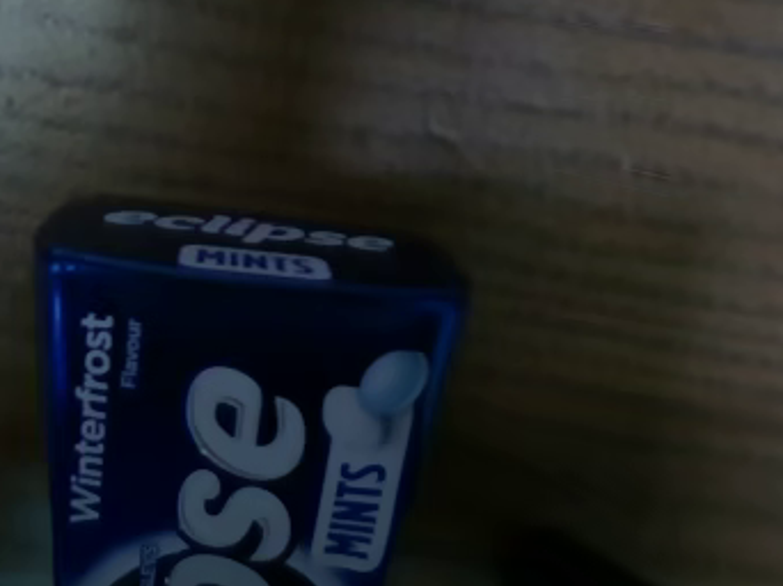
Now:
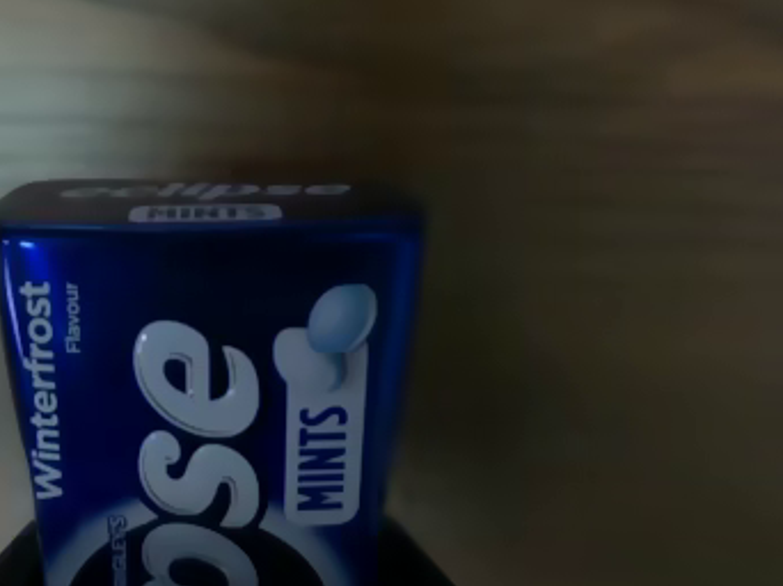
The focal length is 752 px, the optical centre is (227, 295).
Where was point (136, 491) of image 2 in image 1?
moved
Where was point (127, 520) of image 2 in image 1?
moved
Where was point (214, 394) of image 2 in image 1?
moved
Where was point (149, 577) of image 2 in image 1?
on the gripper
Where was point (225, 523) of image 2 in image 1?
moved
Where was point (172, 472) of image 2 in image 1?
moved
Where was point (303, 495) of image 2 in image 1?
moved
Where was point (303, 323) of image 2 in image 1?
moved
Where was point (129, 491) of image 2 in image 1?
moved
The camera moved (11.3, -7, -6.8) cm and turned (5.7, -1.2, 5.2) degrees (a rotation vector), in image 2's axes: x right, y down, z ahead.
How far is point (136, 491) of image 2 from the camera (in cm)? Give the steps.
Same point in image 1: it moved, so can't triangulate
Depth by eye ≈ 6.7 cm
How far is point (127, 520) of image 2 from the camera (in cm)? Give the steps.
Same point in image 1: it moved, so can't triangulate
Depth by eye ≈ 6.8 cm
